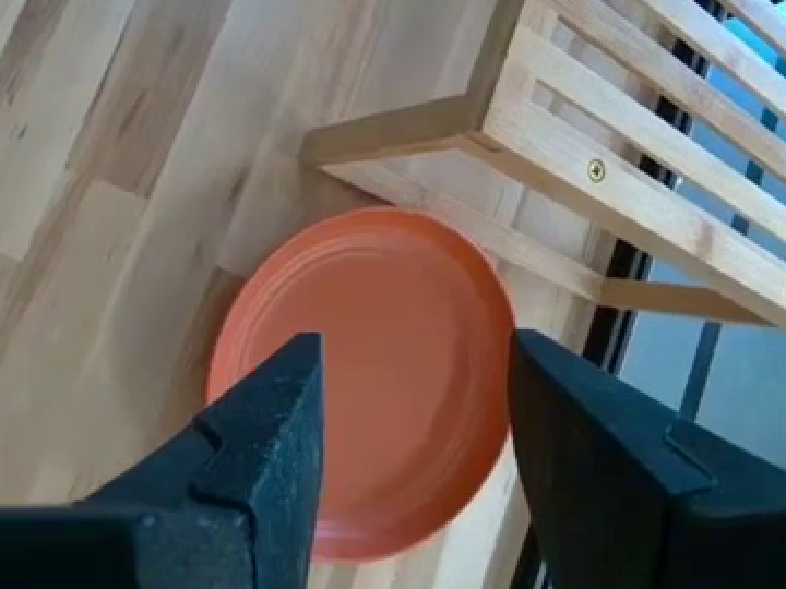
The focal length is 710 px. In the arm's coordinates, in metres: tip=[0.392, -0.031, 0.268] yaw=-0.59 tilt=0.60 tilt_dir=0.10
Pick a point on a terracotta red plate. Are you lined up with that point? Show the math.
Terracotta red plate: at (378, 280)
Going straight down, the gripper lands at: (117, 279)
Offset right in the image ≈ 0.144 m
Offset up in the image ≈ -0.002 m
Image right, in the arm's axes = (cos(yaw), sin(yaw)) = (cos(-0.59), sin(-0.59)) = (0.831, -0.556)
Image up, in the arm's axes = (-sin(yaw), cos(yaw)) = (0.556, 0.831)
Move = offset right × image right + offset up × image up = 0.144 × (0.831, -0.556) + (-0.002) × (0.556, 0.831) = (0.119, -0.082) m
Goal = tip + move = (0.392, -0.031) + (0.119, -0.082) = (0.511, -0.113) m
Distance to move = √(0.119² + (-0.082)²) = 0.145 m
Lined up (within 0.02 m)? 0.145 ≥ 0.02, so no
